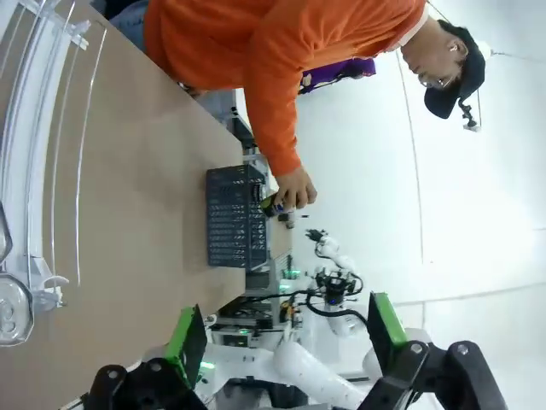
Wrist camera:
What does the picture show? A sideways view of a person in an orange top and black cap reaching toward a dark basket on a brown table, with robot arms in the background and a clear plastic container nearby.
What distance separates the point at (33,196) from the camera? Roughly 1.0 ft from the viewpoint.
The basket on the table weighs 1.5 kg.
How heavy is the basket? The basket weighs 1.5 kg.
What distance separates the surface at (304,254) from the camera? I'd say 13.8 ft.
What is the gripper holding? Nothing.
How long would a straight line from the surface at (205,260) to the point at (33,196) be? Approximately 1.9 ft.
